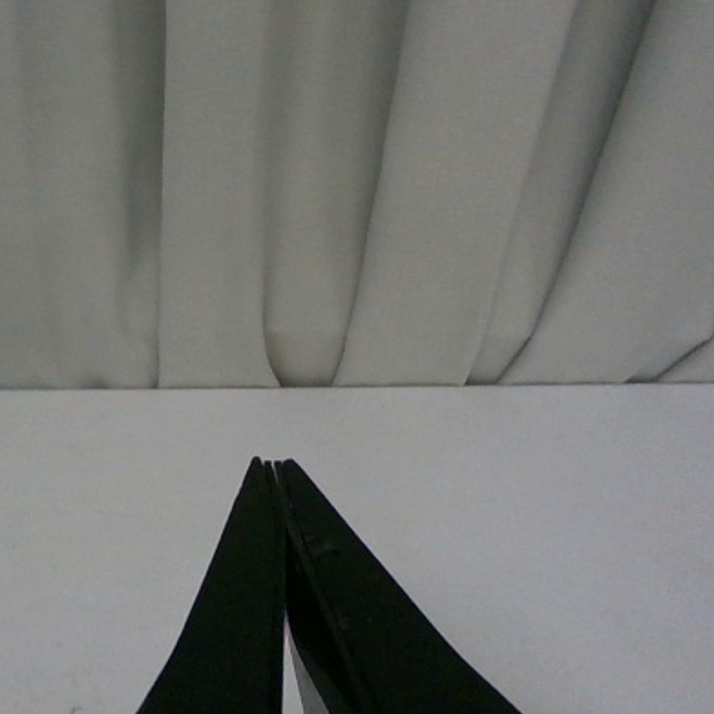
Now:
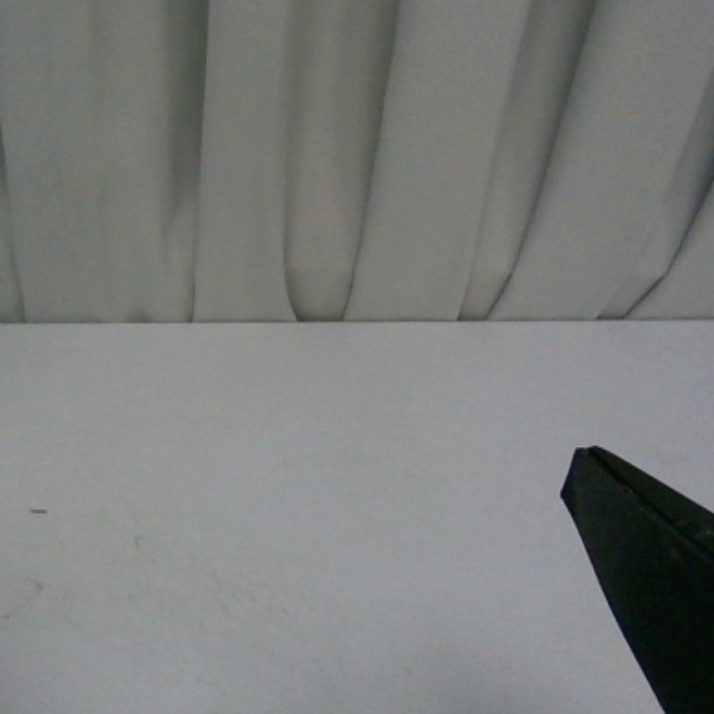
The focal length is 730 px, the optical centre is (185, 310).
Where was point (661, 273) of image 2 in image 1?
[705, 333]
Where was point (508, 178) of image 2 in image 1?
[532, 229]
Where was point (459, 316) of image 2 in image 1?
[467, 381]
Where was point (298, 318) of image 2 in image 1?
[280, 384]
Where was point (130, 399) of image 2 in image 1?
[78, 495]
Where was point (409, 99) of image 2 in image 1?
[417, 141]
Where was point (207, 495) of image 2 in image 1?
[165, 640]
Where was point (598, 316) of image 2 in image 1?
[627, 380]
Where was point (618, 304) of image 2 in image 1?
[652, 366]
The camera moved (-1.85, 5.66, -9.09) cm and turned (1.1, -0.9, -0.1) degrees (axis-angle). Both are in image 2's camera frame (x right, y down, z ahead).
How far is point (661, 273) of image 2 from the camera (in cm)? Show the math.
Match in image 1: (705, 333)
Lens distortion: too large to triangulate
Depth by eye ≈ 58.1 cm
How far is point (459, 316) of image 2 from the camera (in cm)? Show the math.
Match in image 1: (467, 381)
Lens distortion: small
With the camera's turn undone = (467, 381) rotated by (-1.1, 0.9, 0.1) degrees = (481, 396)
Shift in y = 396 − 316 = 80 px
Pixels from centre = 396 − 310 = 86 px
Depth = (focal length × move down − pixels from centre × move ahead) / shift = (730 × 5.66 − 86 × (-9.09)) / 80 = (4131.8 − (-781.74)) / 80 = 4913.54 / 80 = 61.4 cm
